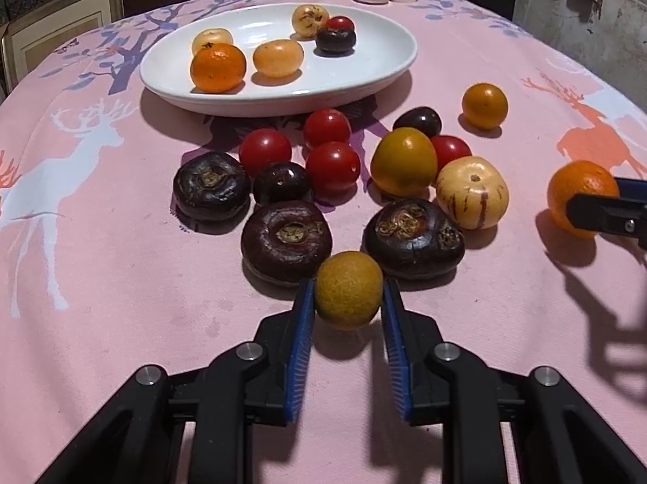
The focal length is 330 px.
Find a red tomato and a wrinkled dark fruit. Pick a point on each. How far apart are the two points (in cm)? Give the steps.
Red tomato: at (262, 148), depth: about 18.0 cm
Wrinkled dark fruit: at (412, 240), depth: about 14.4 cm
Offset across the image: about 8.9 cm
Depth offset = 18.0 - 14.4 = 3.6 cm
Distance = sqrt(offset across the image^2 + depth offset^2) = sqrt(8.9^2 + 3.6^2) = 9.6 cm
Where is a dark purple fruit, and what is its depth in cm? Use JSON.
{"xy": [211, 186], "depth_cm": 16.1}
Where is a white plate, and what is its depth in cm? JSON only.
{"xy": [385, 50], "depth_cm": 30.2}
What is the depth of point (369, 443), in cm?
10.1
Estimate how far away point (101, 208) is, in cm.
16.7
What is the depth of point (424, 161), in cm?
17.1
